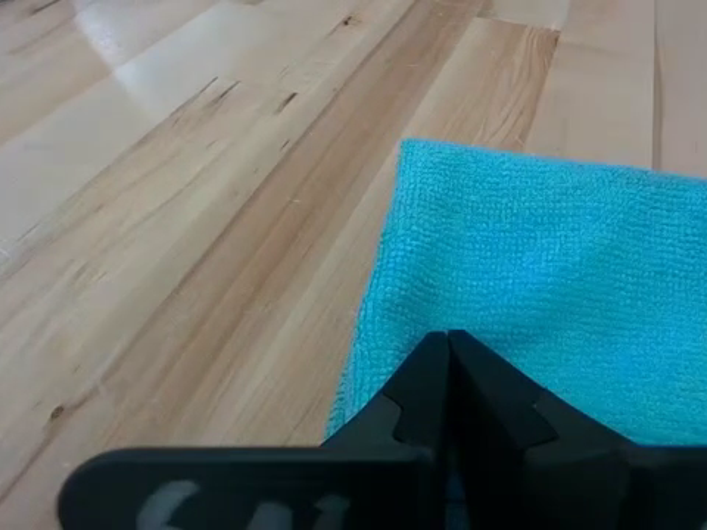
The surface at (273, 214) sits 14.8 cm from the camera.
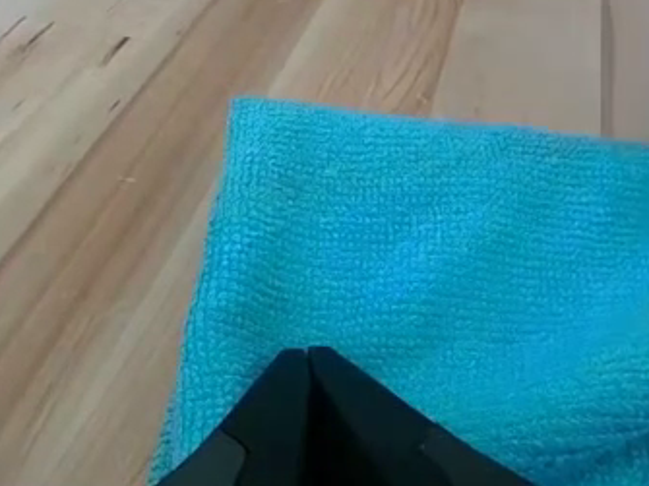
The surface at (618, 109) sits 17.9 cm from the camera.
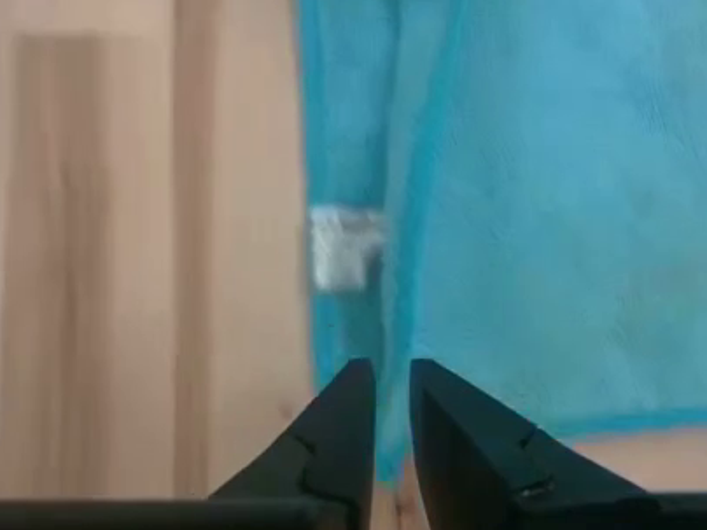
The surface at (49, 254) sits 14.4 cm from the camera.
